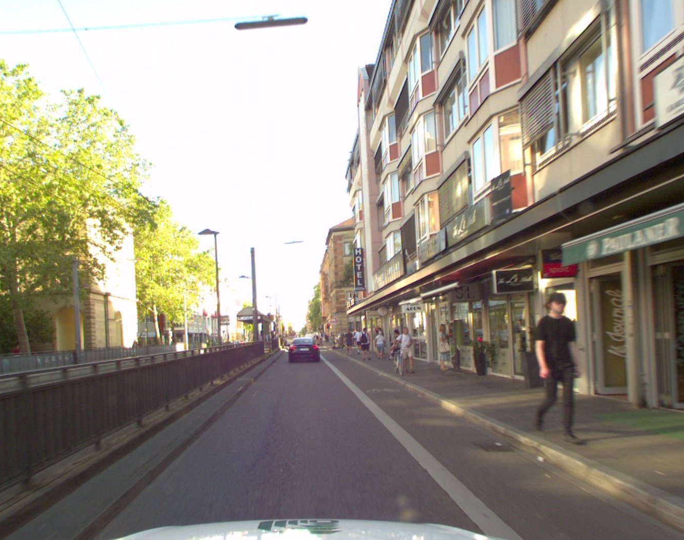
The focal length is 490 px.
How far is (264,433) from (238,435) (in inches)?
17.6

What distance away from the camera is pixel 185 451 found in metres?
6.25

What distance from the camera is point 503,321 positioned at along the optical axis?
1430 cm

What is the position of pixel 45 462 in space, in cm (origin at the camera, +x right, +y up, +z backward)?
(-259, -163, -389)

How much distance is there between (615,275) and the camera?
32.4 ft

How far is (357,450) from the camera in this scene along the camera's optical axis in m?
6.33

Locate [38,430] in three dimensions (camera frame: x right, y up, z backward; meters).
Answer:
(-2.59, -1.33, -3.84)

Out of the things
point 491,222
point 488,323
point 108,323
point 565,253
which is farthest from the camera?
point 108,323

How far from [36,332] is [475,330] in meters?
36.8

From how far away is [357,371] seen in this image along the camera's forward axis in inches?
783

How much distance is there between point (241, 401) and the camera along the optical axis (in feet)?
37.1

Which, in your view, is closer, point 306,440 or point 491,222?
point 306,440

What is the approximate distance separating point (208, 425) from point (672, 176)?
23.8 ft

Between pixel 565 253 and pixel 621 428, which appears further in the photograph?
pixel 565 253

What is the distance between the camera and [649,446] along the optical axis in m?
5.88

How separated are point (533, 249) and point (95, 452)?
32.6 ft

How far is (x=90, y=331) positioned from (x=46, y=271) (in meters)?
15.5

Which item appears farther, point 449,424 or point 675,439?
point 449,424

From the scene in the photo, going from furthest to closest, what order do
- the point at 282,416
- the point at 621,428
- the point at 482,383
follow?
the point at 482,383
the point at 282,416
the point at 621,428

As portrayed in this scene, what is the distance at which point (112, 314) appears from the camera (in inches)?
1836

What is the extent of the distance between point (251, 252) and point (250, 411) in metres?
19.3

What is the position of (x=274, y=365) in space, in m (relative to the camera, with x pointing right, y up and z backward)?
(-3.60, -4.91, -24.95)

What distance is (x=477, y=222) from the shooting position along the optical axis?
41.0ft
